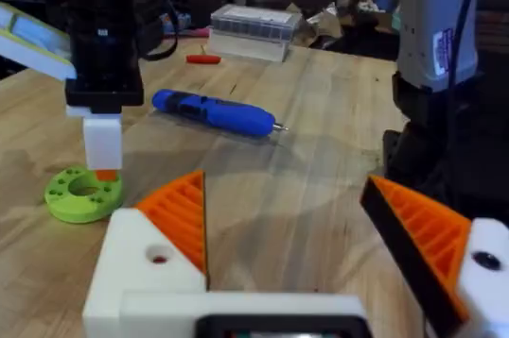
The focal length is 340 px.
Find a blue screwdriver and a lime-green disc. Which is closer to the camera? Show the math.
Blue screwdriver: at (242, 119), depth ≈ 51.8 cm
Lime-green disc: at (83, 199), depth ≈ 38.3 cm
Depths: 38.3 < 51.8
Closer to the camera: lime-green disc
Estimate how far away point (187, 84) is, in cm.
68.8
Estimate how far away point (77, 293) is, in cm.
31.4
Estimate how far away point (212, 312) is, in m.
0.100
